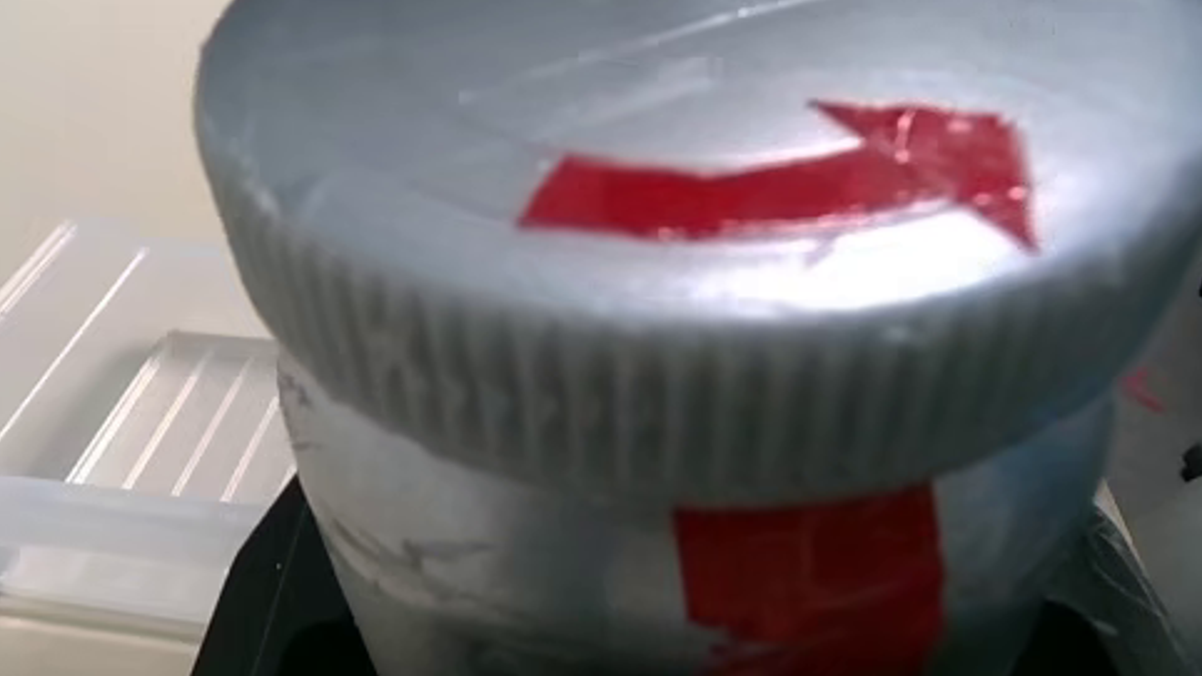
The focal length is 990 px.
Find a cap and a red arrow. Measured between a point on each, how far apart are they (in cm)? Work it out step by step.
Cap: at (736, 168), depth ~ 5.3 cm
Red arrow: at (918, 155), depth ~ 5.4 cm
Gap in the image plane ~ 1.0 cm
Depth gap = 5.4 - 5.3 = 0.1 cm
Distance = sqrt(gap in the image plane**2 + depth gap**2) = sqrt(1.0**2 + 0.1**2) = 1.0 cm
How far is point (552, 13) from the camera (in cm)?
6.5
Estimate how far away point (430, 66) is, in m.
0.061
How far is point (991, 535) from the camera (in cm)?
6.3
